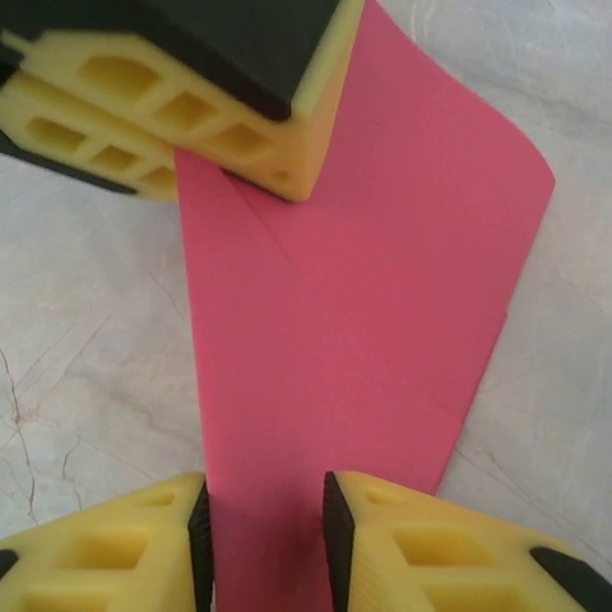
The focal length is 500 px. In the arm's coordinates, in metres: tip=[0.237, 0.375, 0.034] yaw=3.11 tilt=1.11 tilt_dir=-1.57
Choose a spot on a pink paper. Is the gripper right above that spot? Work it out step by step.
Pink paper: pixel (349, 306)
Going straight down, the gripper lands at: (273, 508)
Offset right in the image ~ 0.019 m
Offset up in the image ~ 0.041 m
Image right, in the arm's axes = (cos(yaw), sin(yaw)) = (cos(3.11), sin(3.11)) = (-1.000, 0.032)
Image up, in the arm's axes = (-sin(yaw), cos(yaw)) = (-0.032, -1.000)
Move = offset right * image right + offset up * image up = 0.019 * (-1.000, 0.032) + 0.041 * (-0.032, -1.000) = (-0.020, -0.040) m
New position = tip + move = (0.237, 0.375) + (-0.020, -0.040) = (0.217, 0.335) m
Distance to move = sqrt((-0.020)**2 + (-0.040)**2) = 0.045 m
Lined up (within 0.02 m)? 0.045 >= 0.02, so no
